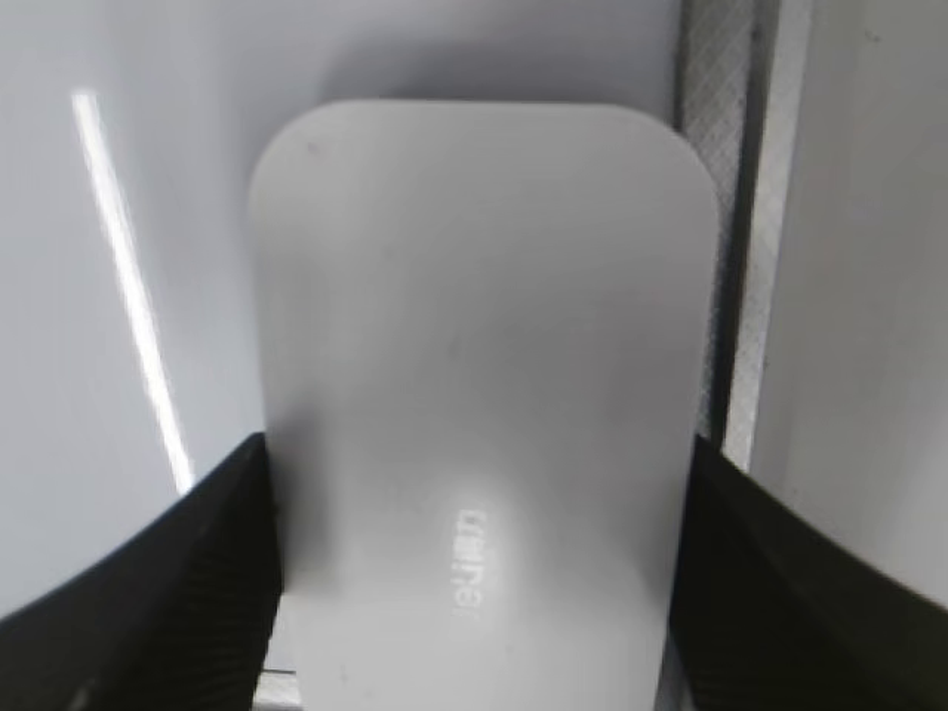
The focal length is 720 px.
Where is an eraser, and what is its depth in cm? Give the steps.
Location: (474, 296)
Opposite edges: (267, 405), (698, 405)
Size in pixels = 698 - 267 = 431 px
True size: about 6.0 cm
Depth = focal length * true size / size in pixels = 720 * 6.0 / 431 = 10.0 cm
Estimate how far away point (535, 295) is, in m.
0.10
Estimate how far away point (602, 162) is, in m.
0.09
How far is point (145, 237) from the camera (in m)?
0.13
